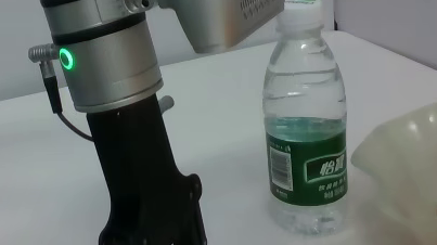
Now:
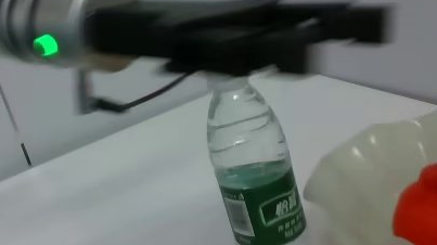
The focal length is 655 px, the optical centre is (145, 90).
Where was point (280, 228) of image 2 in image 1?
[321, 187]
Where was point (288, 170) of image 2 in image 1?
[342, 132]
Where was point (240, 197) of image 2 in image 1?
[286, 149]
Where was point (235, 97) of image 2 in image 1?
[303, 46]
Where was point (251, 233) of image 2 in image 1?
[289, 187]
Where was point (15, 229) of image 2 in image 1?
[47, 140]
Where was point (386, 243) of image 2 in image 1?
[430, 224]
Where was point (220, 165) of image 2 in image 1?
[272, 113]
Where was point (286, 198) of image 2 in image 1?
[334, 159]
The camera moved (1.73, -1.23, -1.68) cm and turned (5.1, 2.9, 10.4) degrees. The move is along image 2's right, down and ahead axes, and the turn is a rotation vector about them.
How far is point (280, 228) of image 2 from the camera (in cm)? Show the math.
Same point in image 1: (321, 187)
Lens distortion: small
With the camera's turn undone = (321, 187) rotated by (-5.1, -2.9, -10.4) degrees = (308, 215)
Shift in x = 308 - 280 = 28 px
Pixels from centre = 308 - 145 = 163 px
Depth = (focal length * move right - pixels from centre * move ahead) / shift = (655 * 1.73 - 163 * (-1.68)) / 28 = (1133.15 - (-273.84)) / 28 = 1406.99 / 28 = 50.2 cm
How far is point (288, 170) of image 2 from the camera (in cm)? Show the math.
Same point in image 1: (342, 132)
Lens distortion: small
With the camera's turn undone = (342, 132) rotated by (-5.1, -2.9, -10.4) degrees = (317, 157)
Shift in x = 317 - 288 = 29 px
Pixels from centre = 317 - 145 = 172 px
Depth = (focal length * move right - pixels from centre * move ahead) / shift = (655 * 1.73 - 172 * (-1.68)) / 29 = (1133.15 - (-288.96)) / 29 = 1422.11 / 29 = 49.0 cm
